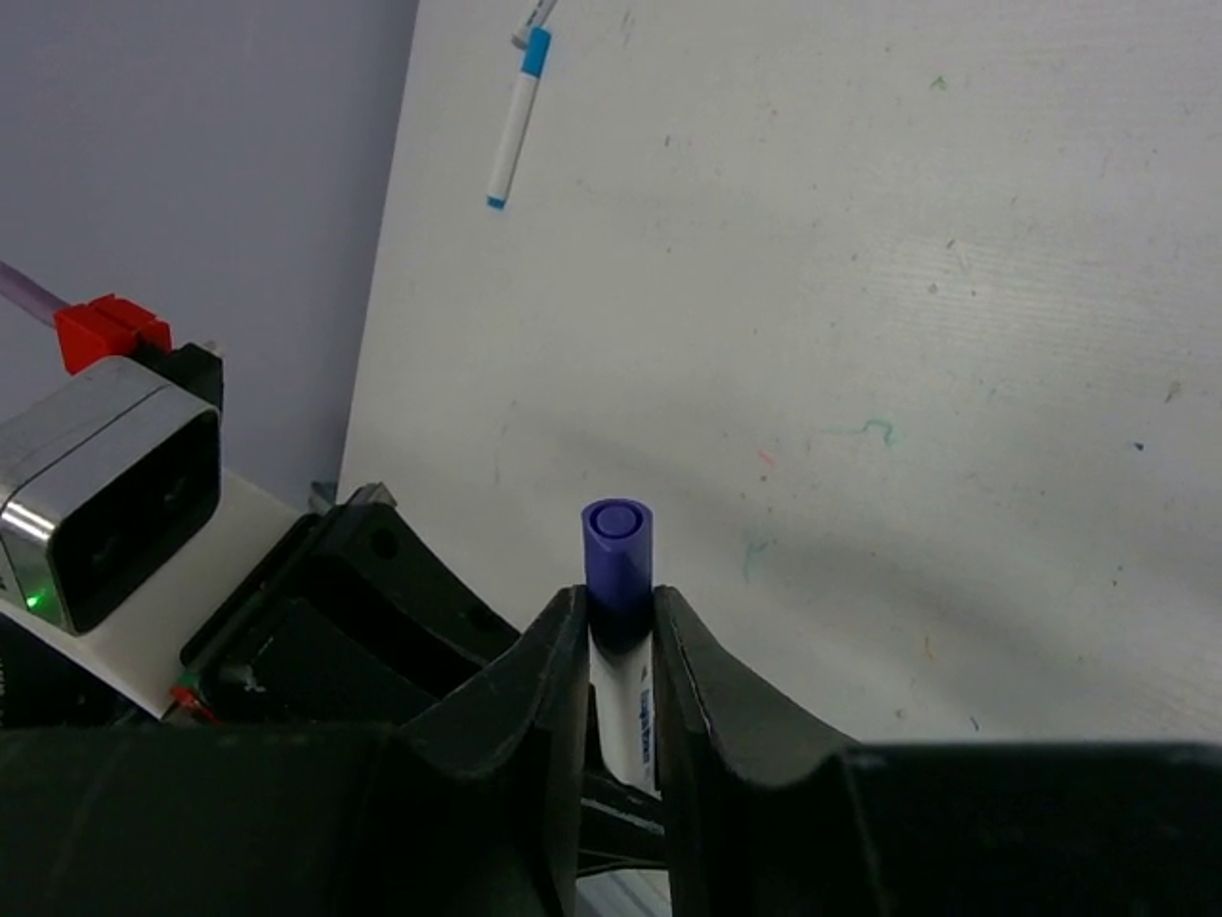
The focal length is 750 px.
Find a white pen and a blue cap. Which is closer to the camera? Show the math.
White pen: pixel (541, 39), depth ≈ 50.9 cm
Blue cap: pixel (617, 526), depth ≈ 12.6 cm
Depths: 12.6 < 50.9
Answer: blue cap
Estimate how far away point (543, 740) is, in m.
0.075
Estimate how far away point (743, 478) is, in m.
0.379
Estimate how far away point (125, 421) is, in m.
0.139
